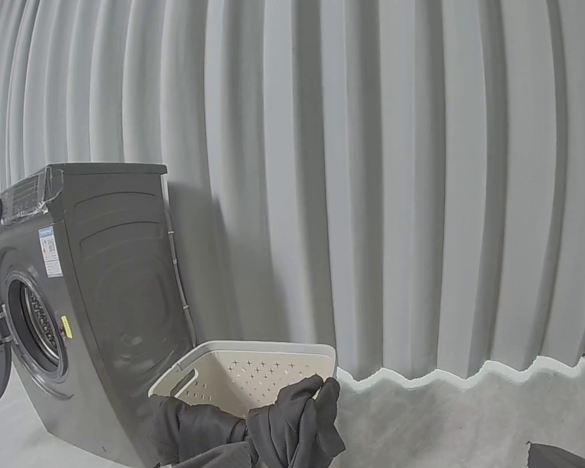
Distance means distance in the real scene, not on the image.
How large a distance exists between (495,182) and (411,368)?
0.708m

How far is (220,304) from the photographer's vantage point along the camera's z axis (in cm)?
116.0

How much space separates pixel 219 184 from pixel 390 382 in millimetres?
939

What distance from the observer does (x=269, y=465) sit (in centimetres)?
41.4

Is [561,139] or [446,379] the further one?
[446,379]

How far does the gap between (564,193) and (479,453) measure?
35.06 inches

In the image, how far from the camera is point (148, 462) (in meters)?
0.691

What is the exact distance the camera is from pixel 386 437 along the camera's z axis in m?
0.703

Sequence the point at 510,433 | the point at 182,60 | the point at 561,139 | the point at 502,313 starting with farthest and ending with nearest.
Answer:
the point at 182,60 → the point at 502,313 → the point at 561,139 → the point at 510,433

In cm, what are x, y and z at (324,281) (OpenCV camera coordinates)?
(10.8, 16.0, 102.7)

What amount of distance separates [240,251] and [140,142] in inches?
22.85

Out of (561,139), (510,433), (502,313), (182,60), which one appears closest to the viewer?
(510,433)

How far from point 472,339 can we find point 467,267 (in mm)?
256

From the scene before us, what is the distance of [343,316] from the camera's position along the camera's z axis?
100.8 centimetres

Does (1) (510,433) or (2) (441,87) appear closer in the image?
(1) (510,433)

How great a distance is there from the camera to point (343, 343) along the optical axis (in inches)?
40.43

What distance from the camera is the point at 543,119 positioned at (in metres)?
0.714

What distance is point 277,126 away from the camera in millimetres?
998

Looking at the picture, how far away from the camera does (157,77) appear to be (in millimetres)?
1129

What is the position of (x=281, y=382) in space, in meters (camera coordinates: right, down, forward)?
(-0.042, 0.368, 0.709)

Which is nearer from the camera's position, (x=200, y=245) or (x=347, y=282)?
(x=347, y=282)

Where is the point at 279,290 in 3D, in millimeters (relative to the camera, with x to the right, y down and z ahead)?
(-51, 201, 1097)

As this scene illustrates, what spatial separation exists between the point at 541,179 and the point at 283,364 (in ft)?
3.119
